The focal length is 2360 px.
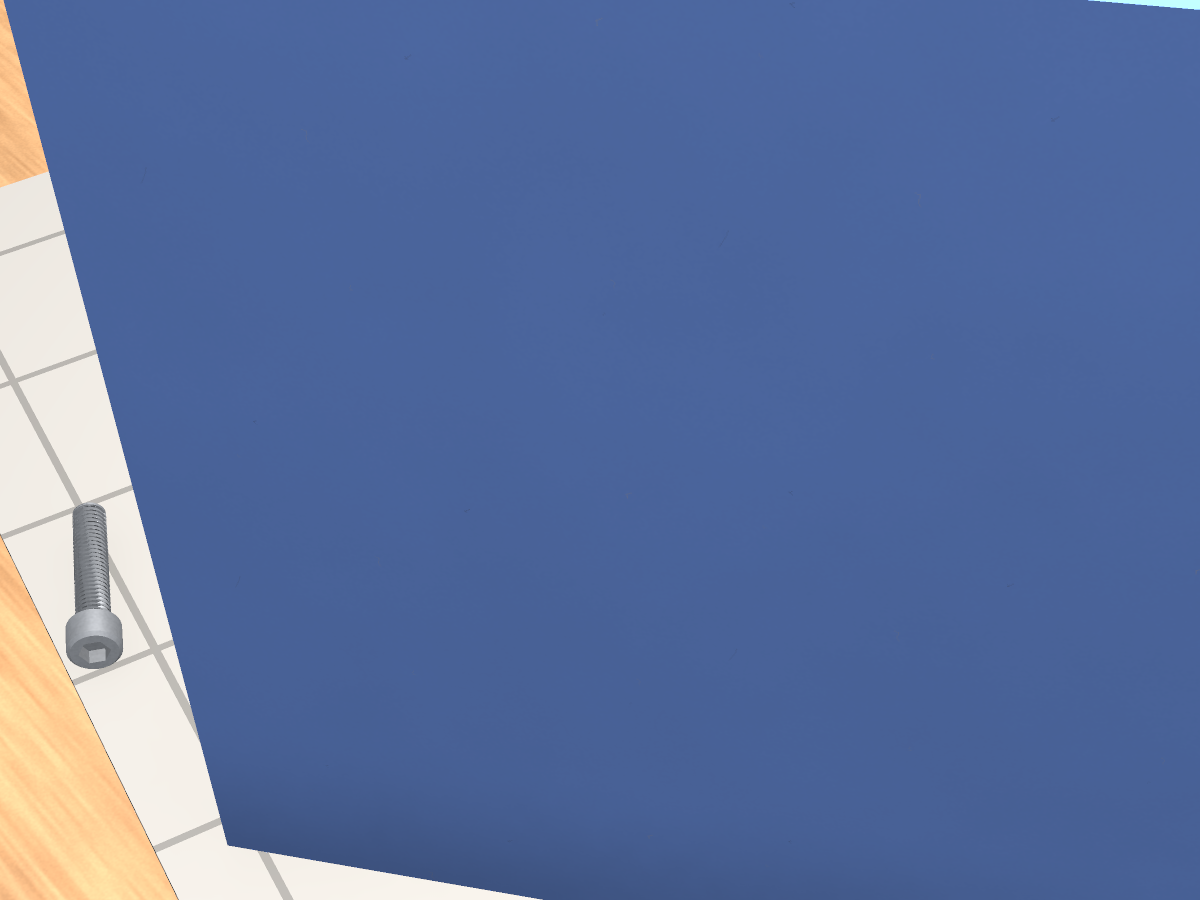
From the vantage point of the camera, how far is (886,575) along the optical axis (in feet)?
1.265

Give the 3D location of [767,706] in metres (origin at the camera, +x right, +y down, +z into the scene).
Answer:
(0.030, 0.045, 0.416)

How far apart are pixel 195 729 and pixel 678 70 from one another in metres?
0.237

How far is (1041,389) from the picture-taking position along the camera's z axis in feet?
1.150

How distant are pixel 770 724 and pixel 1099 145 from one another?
14.0 centimetres

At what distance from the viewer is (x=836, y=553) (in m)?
0.385

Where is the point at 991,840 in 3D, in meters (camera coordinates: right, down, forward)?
(0.071, 0.071, 0.426)

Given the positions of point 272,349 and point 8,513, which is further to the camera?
point 8,513

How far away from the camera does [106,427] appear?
0.584m

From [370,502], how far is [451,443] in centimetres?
2.3

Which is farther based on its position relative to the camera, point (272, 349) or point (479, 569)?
point (479, 569)

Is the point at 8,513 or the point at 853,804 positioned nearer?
the point at 853,804

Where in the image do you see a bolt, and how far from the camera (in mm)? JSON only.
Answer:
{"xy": [92, 594], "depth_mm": 529}

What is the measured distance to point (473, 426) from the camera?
1.263 feet

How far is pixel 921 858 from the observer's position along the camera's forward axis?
1.426ft

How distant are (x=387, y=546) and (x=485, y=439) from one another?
1.40 inches

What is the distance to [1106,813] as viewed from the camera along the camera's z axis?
41.3 centimetres

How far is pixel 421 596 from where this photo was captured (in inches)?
16.45
